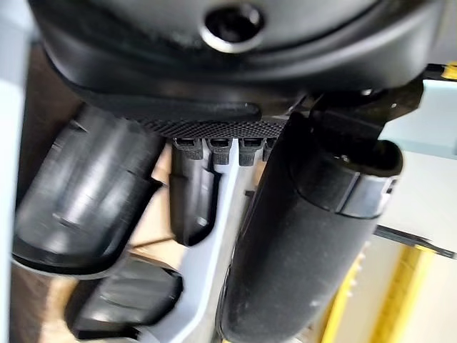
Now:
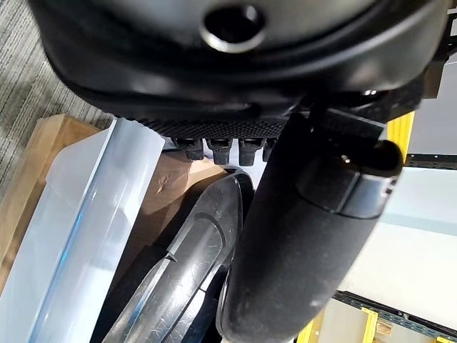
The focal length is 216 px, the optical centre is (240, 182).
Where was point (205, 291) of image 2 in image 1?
[131, 172]
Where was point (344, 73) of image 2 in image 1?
on the gripper
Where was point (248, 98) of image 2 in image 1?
on the gripper
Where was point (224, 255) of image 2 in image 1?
[149, 146]
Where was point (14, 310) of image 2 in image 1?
out of view
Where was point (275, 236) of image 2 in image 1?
on the gripper
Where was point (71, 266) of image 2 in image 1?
out of view
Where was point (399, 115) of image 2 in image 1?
on the gripper
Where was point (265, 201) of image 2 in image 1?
on the gripper
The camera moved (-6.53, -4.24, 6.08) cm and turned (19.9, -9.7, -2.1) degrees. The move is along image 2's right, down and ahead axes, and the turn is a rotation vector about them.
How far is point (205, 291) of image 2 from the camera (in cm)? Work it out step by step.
Match in image 1: (131, 172)
Lens distortion: small
Corrected for the turn = (131, 172) rotated by (-19.9, 9.7, 2.1) degrees = (170, 244)
Disparity in y = 244 − 291 = -47 px
Pixels from centre = 244 − 182 = 62 px
Depth = (focal length × move down − pixels from centre × move ahead) / disparity = (216 × (-4.24) − 62 × 6.08) / (-47) = (-915.84 − 376.96) / (-47) = -1292.8 / (-47) = 27.5 cm
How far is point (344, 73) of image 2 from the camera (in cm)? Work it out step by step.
Match in image 1: it moves with the camera, so can't triangulate
Estimated depth ≈ 4.6 cm
